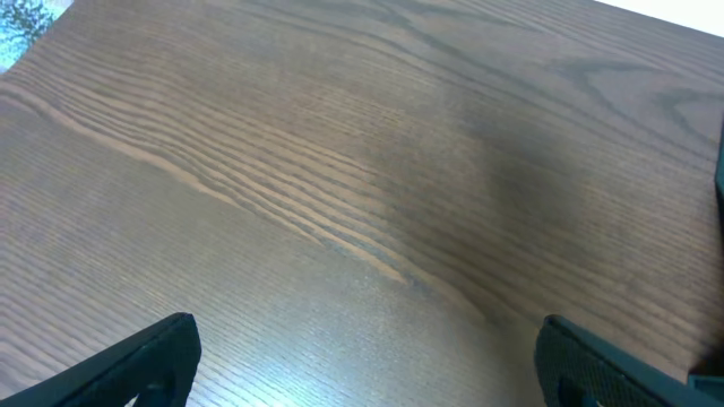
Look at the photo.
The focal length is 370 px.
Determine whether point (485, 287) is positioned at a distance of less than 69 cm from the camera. Yes
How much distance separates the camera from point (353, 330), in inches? ~10.8 in
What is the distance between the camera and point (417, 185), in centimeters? ~31.4 cm
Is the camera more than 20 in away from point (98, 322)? No
